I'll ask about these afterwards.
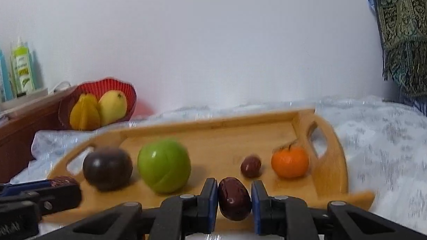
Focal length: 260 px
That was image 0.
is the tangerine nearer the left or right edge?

Right.

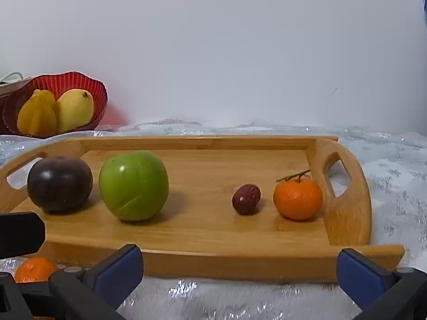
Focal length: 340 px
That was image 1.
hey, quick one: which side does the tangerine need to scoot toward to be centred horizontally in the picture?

Left.

